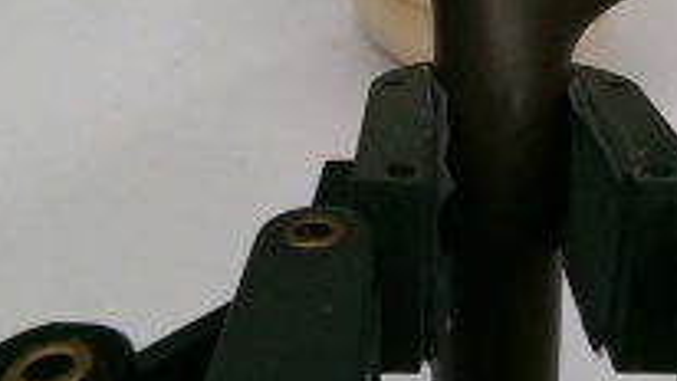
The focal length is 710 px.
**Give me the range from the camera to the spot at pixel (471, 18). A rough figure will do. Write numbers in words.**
Nine centimetres.

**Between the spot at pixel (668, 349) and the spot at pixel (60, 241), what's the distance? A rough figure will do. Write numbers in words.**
Twenty centimetres.

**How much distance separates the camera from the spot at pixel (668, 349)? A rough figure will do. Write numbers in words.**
Eight centimetres.

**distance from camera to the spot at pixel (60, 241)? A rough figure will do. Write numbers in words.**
Twenty-four centimetres.

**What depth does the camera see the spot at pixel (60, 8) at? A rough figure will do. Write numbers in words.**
Thirty-one centimetres.

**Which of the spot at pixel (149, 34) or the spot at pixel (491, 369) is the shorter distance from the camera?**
The spot at pixel (491, 369).

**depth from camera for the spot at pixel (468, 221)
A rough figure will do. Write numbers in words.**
Ten centimetres.

